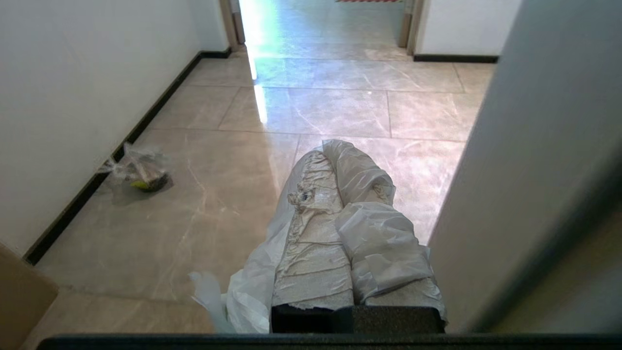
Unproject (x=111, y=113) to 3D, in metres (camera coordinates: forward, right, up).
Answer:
(1.326, -0.847, 0.270)

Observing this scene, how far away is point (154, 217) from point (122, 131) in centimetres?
50.9

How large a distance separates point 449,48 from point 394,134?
85.4 cm

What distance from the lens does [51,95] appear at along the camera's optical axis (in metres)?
1.058

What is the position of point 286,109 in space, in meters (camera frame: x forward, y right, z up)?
(1.612, -0.123, 0.350)

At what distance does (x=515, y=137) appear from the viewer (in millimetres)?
280

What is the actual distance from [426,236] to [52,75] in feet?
4.492

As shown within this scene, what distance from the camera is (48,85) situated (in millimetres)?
1048

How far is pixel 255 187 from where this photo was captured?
1.230 meters

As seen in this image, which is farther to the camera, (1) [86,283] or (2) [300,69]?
(2) [300,69]

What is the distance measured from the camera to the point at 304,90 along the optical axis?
174.2 cm

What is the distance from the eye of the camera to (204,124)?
1543 millimetres

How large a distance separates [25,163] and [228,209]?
2.102 feet

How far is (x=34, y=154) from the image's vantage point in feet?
3.337

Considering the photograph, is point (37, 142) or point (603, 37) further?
point (37, 142)

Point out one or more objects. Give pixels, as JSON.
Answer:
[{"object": "thin white trash bag", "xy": [252, 287]}]

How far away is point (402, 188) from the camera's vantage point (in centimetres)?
119.4

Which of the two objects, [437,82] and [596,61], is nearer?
[596,61]
